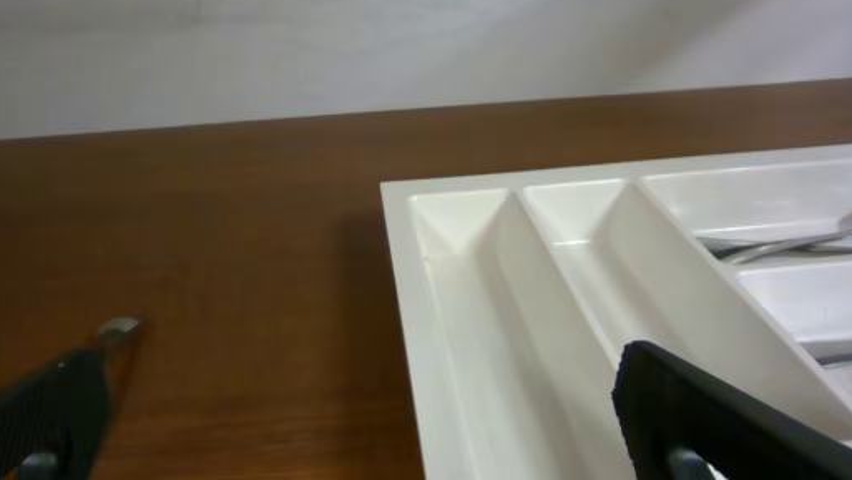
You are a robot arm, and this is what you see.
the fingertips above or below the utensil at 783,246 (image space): below
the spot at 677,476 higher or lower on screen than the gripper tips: lower
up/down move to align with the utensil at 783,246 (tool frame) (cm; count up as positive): -12.8
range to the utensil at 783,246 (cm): 36.5
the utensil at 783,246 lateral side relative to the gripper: right
